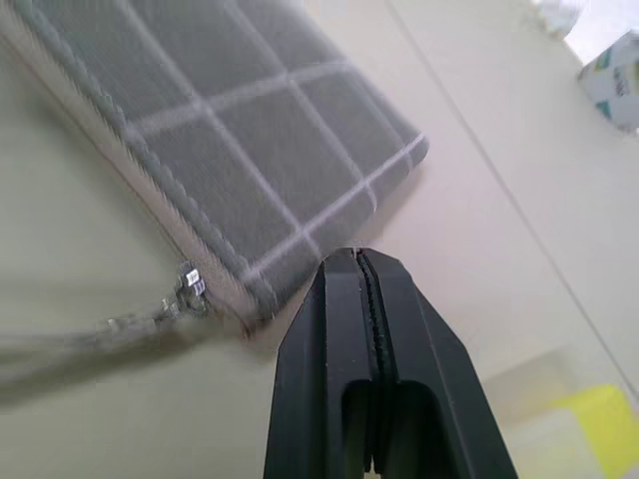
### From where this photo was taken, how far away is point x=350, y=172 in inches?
Seen from the camera, point x=350, y=172 lies at a depth of 5.0 inches.

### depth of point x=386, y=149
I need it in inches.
Along the camera's viewing axis, point x=386, y=149 is 5.8 inches out.

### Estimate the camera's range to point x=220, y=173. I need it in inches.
The range from the camera to point x=220, y=173 is 3.8 inches.

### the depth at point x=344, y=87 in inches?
Seen from the camera, point x=344, y=87 lies at a depth of 5.9 inches.

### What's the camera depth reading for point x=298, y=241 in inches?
Point x=298, y=241 appears at a camera distance of 3.9 inches.

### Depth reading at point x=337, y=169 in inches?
The camera sees point x=337, y=169 at a depth of 4.8 inches.

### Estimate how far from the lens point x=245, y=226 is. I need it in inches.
Point x=245, y=226 is at a depth of 3.6 inches.

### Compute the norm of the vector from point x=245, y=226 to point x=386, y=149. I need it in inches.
A string stretched from point x=245, y=226 to point x=386, y=149 would measure 3.0 inches.

